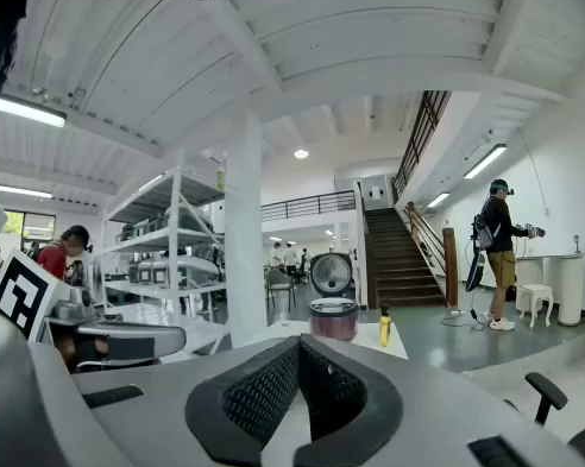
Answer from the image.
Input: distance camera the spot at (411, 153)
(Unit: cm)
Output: Maybe 382 centimeters.
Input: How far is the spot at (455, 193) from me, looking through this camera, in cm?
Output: Somewhere near 332 centimeters.
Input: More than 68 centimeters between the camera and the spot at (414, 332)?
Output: Yep
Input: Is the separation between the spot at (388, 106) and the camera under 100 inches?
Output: Nope
